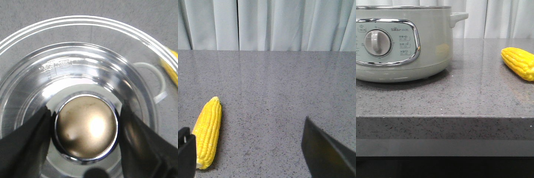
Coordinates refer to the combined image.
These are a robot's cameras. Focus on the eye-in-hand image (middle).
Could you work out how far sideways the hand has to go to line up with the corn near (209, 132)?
Left by 6.7 cm.

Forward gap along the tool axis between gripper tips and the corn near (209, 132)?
19.3 cm.

